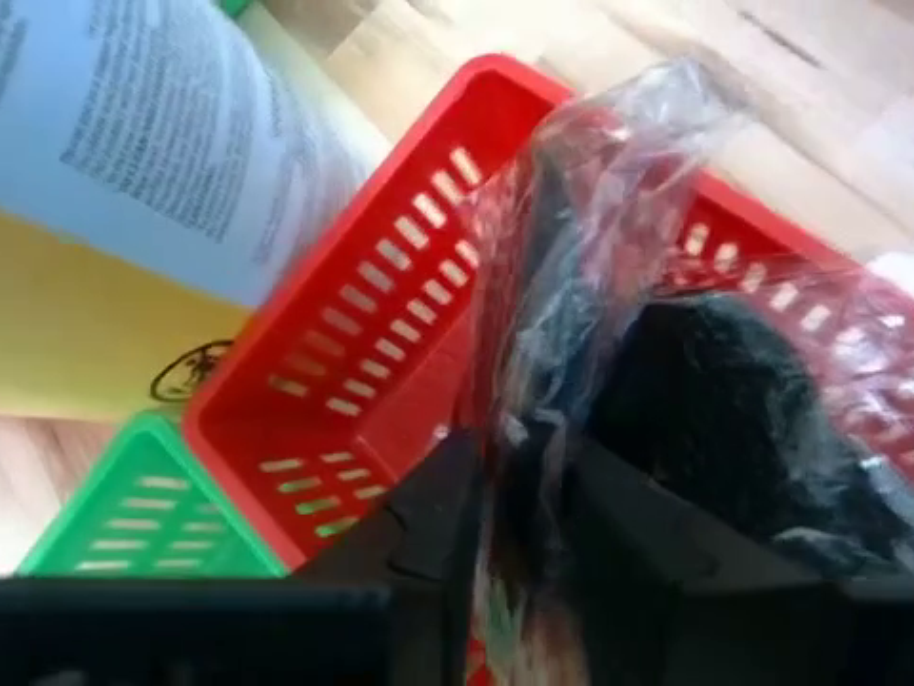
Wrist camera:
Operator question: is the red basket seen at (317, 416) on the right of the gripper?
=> No
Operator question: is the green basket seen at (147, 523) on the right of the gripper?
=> No
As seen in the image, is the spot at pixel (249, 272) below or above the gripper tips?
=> The spot at pixel (249, 272) appears above the gripper tips in the image.
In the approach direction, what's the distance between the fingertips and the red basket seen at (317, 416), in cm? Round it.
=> Approximately 6 cm.
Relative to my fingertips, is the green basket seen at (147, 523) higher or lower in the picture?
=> The green basket seen at (147, 523) is lower in the picture.
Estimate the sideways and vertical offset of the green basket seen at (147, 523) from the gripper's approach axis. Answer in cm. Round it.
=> Move 9 cm to the left and 5 cm down.
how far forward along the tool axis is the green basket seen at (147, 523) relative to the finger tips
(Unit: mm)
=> Estimated 43 mm.
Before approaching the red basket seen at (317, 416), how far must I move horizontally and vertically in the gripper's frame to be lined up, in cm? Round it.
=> To line the gripper up with the red basket seen at (317, 416) in its own frame, it should move 5 cm to the left and 2 cm down.
